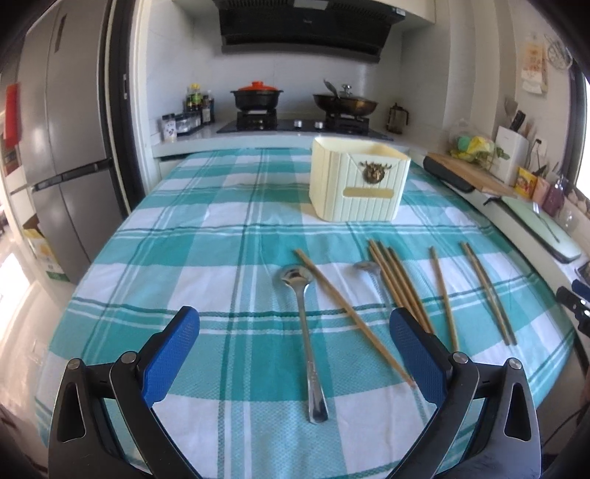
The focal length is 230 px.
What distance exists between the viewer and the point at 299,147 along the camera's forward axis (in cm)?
77.7

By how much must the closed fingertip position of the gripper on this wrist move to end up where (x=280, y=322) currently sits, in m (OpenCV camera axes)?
(-0.013, 0.047, 0.099)

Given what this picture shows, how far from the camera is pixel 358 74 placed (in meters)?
1.053

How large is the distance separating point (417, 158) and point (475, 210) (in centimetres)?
36.2

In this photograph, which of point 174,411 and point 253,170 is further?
point 253,170

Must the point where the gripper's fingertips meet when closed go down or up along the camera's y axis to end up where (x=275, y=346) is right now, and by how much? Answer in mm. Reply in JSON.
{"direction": "down", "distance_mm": 65}

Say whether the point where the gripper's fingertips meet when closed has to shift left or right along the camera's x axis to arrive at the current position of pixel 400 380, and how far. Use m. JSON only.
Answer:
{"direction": "right", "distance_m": 0.103}

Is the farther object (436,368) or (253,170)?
(253,170)

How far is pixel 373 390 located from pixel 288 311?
0.405ft

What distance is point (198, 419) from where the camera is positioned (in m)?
0.136

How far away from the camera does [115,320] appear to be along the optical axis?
0.201 metres

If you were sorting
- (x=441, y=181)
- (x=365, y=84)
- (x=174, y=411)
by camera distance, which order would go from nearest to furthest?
(x=174, y=411)
(x=441, y=181)
(x=365, y=84)

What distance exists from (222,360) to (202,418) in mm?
62

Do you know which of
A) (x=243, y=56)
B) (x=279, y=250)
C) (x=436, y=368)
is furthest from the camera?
(x=243, y=56)

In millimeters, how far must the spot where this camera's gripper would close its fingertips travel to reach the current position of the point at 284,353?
98

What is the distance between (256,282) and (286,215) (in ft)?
0.542

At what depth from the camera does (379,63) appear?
1002mm

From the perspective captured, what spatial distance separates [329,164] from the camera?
1.106 feet

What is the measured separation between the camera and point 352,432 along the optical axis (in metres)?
0.134

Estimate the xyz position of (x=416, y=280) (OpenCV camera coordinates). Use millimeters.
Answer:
(173, 51, 283)

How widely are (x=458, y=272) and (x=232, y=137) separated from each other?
782 millimetres

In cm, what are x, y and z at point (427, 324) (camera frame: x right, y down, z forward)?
(15.5, 9.3, 22.0)

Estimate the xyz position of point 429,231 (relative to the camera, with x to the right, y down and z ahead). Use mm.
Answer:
(266, -24, 388)

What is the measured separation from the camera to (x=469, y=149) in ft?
2.311

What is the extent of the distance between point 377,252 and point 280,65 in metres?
1.256

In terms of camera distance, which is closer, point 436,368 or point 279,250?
point 436,368

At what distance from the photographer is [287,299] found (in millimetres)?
255
